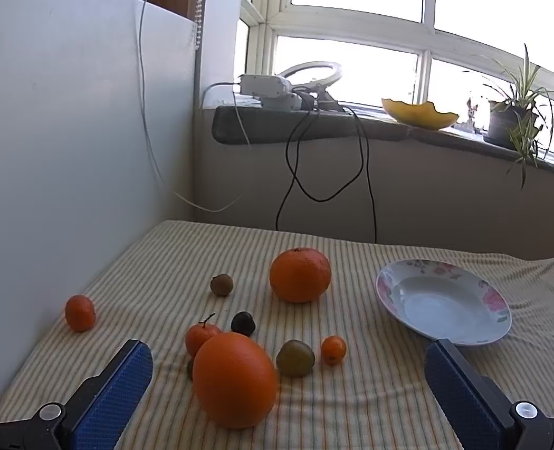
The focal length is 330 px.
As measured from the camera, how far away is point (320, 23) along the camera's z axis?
1190 millimetres

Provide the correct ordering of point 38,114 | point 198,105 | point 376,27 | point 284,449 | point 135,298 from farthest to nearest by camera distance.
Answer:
point 376,27 > point 198,105 > point 135,298 > point 38,114 > point 284,449

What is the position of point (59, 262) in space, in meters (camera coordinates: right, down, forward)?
(-0.255, 0.040, 0.316)

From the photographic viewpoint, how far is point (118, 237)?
0.447 meters

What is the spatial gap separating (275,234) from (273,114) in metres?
0.274

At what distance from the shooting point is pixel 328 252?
48.9cm

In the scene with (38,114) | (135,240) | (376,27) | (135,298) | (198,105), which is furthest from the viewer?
(376,27)

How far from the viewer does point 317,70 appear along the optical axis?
1078mm

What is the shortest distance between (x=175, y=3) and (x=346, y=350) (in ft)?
2.351

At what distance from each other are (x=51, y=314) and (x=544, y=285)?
73.6 cm

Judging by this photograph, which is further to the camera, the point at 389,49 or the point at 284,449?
the point at 389,49

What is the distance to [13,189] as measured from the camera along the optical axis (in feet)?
0.779

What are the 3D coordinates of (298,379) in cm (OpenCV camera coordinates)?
(1.8, 13.5, 26.2)

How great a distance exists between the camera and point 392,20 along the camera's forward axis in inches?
44.84

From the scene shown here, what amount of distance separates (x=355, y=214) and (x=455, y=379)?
2.132ft

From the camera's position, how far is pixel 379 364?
0.280 m

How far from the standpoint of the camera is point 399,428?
0.210 metres

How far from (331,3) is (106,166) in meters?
1.261

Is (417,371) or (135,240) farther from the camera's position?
(135,240)

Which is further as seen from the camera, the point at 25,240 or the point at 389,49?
the point at 389,49

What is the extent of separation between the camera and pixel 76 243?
34.9cm

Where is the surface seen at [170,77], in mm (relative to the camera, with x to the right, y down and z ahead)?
(-199, -276, 538)

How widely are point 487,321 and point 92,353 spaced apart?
0.439 meters
